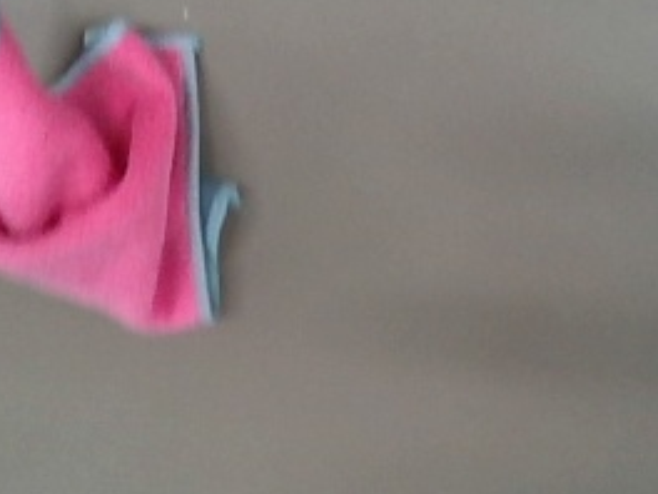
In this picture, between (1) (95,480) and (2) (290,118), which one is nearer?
(2) (290,118)

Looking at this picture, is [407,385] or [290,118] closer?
[290,118]

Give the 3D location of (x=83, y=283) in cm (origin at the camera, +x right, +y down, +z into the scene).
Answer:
(-10.7, 1.5, 42.4)

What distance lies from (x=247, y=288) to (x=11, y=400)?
0.447 ft

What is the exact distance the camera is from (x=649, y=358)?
1.568 ft

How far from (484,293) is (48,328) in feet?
0.704

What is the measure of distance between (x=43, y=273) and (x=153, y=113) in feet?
0.269

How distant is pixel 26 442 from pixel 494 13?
0.316 m

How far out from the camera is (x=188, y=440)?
49.8cm

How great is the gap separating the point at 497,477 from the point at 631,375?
87 millimetres

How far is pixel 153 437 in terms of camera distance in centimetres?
49.8

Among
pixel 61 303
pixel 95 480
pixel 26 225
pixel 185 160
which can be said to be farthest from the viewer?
pixel 95 480

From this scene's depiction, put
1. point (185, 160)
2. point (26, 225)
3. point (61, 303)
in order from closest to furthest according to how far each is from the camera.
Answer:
1. point (26, 225)
2. point (185, 160)
3. point (61, 303)

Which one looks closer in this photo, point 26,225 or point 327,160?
point 26,225

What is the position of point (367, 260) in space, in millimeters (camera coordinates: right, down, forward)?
(19, 6, 464)

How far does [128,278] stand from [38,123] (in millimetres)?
83

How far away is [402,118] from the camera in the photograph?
1.445ft

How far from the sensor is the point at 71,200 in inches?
16.02

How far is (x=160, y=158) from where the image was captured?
0.415 meters

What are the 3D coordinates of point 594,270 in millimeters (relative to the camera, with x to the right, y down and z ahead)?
(128, 11, 463)

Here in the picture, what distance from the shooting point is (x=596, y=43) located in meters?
0.427

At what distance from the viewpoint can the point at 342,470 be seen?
502 mm

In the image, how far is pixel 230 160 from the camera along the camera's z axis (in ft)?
1.476
